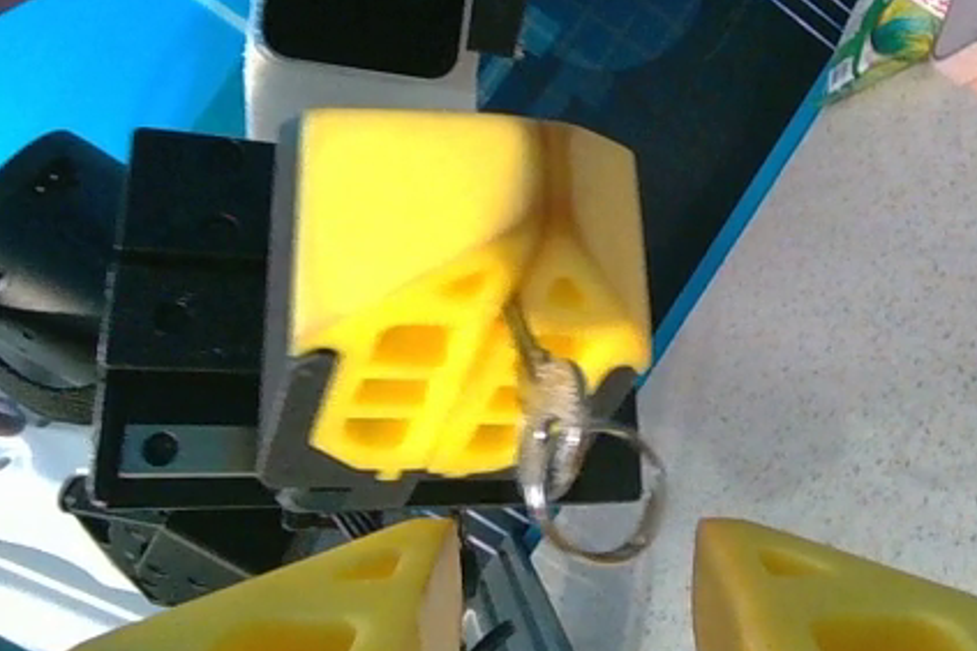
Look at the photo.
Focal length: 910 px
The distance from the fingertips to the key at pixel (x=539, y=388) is 19 millimetres.
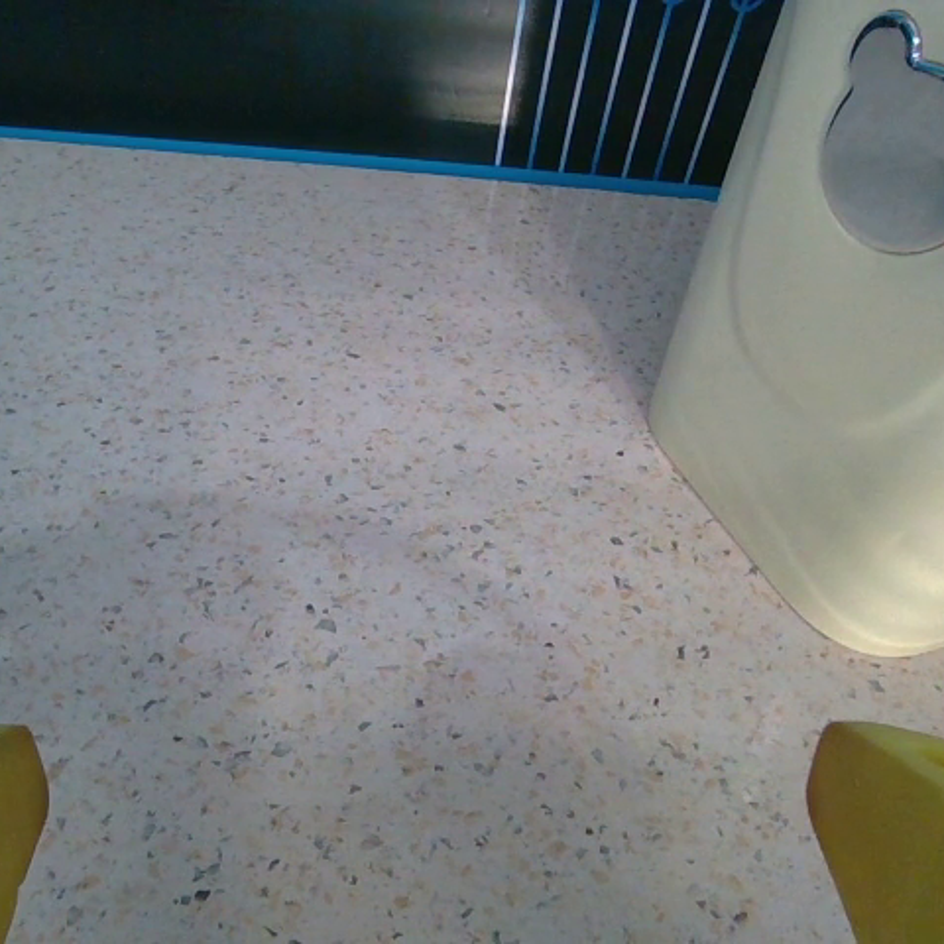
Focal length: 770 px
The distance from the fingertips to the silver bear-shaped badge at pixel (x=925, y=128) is 157 millimetres.
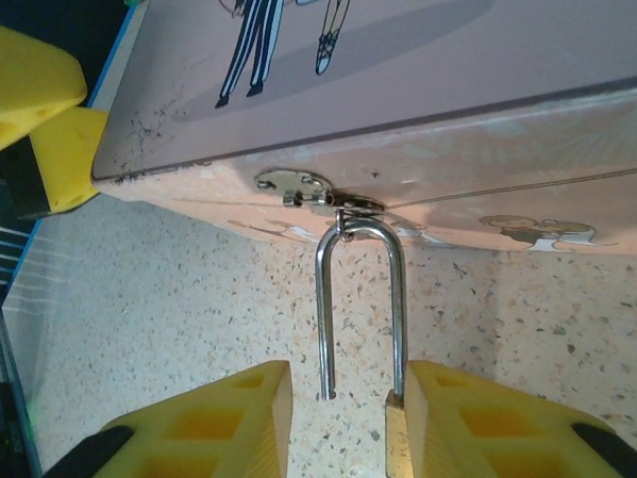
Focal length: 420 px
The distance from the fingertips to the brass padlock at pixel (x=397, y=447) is 42 millimetres.
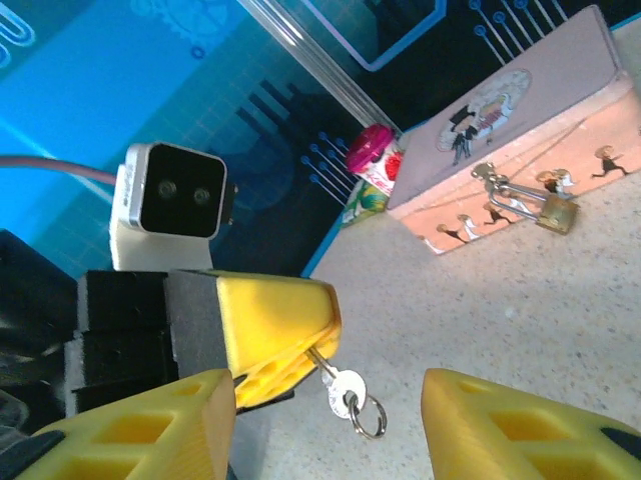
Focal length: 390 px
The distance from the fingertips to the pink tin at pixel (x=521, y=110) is 363 millimetres.
